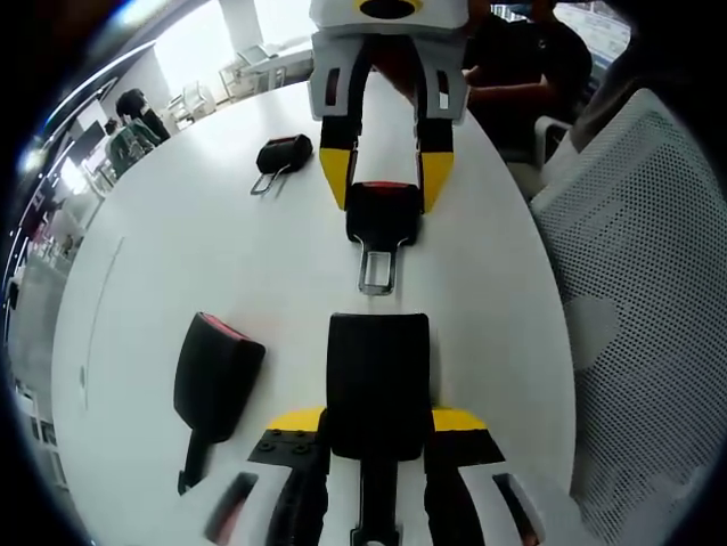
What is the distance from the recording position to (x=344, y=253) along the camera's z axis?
0.170m

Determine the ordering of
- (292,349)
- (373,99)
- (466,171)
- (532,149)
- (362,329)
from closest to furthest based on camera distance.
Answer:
(362,329) → (292,349) → (466,171) → (373,99) → (532,149)

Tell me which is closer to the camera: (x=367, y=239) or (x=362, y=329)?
(x=362, y=329)

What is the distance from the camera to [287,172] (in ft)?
0.736

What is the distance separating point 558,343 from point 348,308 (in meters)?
0.150

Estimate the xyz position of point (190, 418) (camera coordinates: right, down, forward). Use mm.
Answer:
(-111, 89, 102)

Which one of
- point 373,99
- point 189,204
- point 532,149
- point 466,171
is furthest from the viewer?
point 532,149

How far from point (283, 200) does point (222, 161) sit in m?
0.161

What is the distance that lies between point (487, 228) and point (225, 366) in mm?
204

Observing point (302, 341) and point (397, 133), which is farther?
point (397, 133)

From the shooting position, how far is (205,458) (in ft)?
0.346

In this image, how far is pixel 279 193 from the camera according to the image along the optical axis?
0.210 meters

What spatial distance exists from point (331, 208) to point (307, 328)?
0.327ft

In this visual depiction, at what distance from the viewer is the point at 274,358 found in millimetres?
139

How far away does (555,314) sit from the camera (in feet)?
0.431

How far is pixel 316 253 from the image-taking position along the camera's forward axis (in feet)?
0.564

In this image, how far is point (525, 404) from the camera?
0.354 feet

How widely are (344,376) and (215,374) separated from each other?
0.254ft

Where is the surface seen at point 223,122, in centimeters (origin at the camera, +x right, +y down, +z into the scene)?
(-28.6, -31.2, 36.1)

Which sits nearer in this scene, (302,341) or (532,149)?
(302,341)

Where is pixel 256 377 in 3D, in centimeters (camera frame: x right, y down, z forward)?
(-6.9, 6.6, 13.4)

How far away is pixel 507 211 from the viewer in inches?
6.95

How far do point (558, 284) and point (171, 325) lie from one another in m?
0.336
